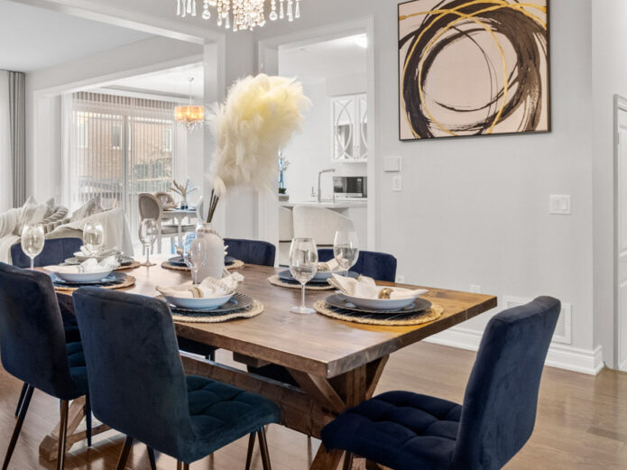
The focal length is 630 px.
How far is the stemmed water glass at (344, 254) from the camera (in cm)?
208.0
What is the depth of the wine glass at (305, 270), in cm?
196.3
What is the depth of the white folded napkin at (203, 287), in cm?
205.7
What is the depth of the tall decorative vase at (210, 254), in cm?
224.8
